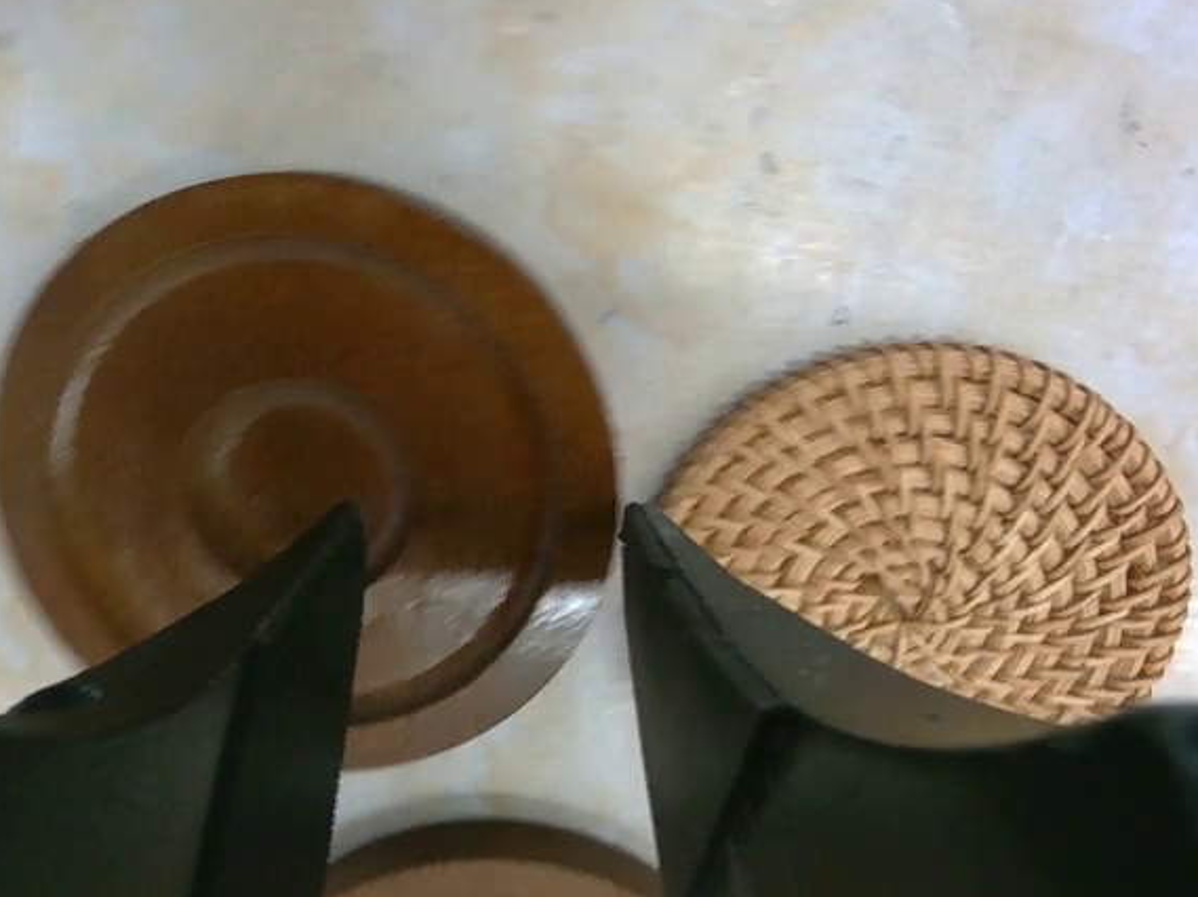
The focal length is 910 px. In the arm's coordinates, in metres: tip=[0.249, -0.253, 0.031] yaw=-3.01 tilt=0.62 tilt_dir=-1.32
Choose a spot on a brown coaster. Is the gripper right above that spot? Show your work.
Brown coaster: at (289, 352)
Where the gripper would land: (497, 509)
Gap right in the picture: about -0.035 m
Gap up in the picture: about 0.027 m
Picture right, in the arm's axes = (cos(yaw), sin(yaw)) = (cos(-3.01), sin(-3.01)) = (-0.991, -0.131)
Picture up, in the arm's axes = (-sin(yaw), cos(yaw)) = (0.131, -0.991)
Move = gap right * picture right + gap up * picture up = -0.035 * (-0.991, -0.131) + 0.027 * (0.131, -0.991) = (0.038, -0.022) m
New position = tip + move = (0.249, -0.253) + (0.038, -0.022) = (0.287, -0.275) m
Distance to move = sqrt(0.038^2 + (-0.022)^2) = 0.044 m
Lined up (within 0.02 m)? 0.044 >= 0.02, so no
